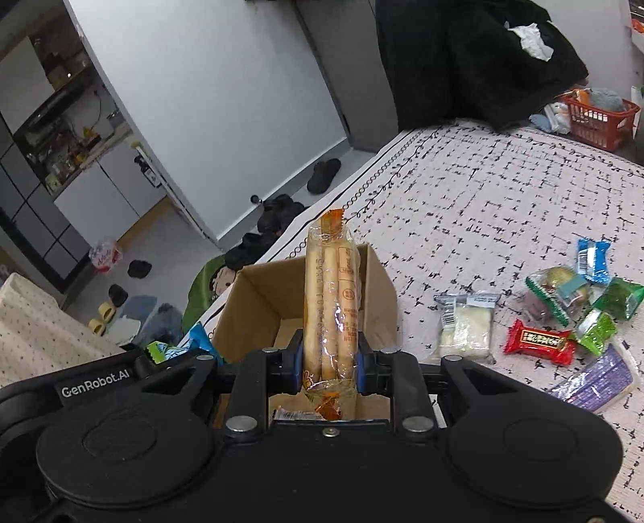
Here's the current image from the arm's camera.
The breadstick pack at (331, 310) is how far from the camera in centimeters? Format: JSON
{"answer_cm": 11.8}

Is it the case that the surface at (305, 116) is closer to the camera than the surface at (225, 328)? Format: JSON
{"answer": false}

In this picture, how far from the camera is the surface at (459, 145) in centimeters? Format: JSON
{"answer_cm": 46.4}

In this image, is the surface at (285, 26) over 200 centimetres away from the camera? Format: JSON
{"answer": false}

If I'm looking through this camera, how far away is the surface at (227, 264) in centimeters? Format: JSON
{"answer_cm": 121.1}

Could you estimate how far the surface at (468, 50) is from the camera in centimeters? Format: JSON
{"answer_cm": 38.6}

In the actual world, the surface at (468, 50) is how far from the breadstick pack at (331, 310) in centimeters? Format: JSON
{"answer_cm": 53.5}

